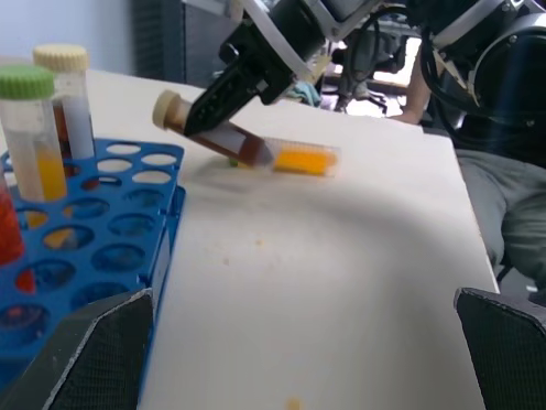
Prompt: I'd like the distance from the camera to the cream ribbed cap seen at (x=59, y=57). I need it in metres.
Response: Approx. 0.28 m.

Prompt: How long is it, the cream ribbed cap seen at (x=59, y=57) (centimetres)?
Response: Approx. 3 cm.

